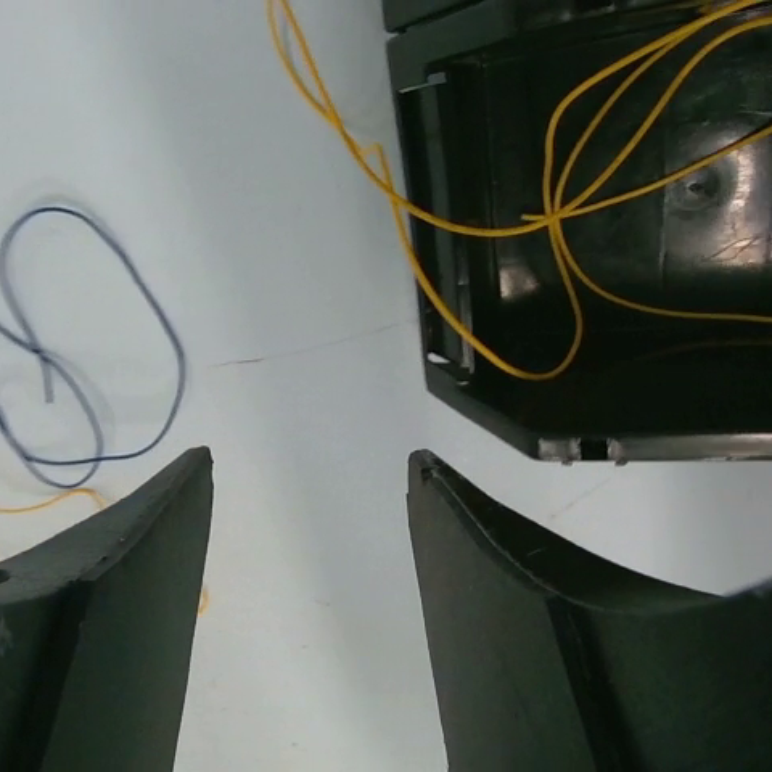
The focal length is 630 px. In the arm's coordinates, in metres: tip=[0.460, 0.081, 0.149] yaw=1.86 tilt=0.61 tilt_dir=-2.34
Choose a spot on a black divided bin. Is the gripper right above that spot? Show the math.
Black divided bin: pixel (657, 386)
Going straight down, the gripper lands at: (410, 325)
Offset right in the picture ~ 0.087 m
Offset up in the picture ~ -0.002 m
Picture right, in the arm's axes = (cos(yaw), sin(yaw)) = (cos(1.86), sin(1.86)) = (-0.285, 0.958)
Picture up, in the arm's axes = (-sin(yaw), cos(yaw)) = (-0.958, -0.285)
Move = offset right * picture right + offset up * picture up = 0.087 * (-0.285, 0.958) + (-0.002) * (-0.958, -0.285) = (-0.023, 0.084) m
New position = tip + move = (0.460, 0.081) + (-0.023, 0.084) = (0.437, 0.165) m
Length of the move = sqrt((-0.023)**2 + 0.084**2) = 0.087 m
Lined up (within 0.02 m)? 0.087 >= 0.02, so no
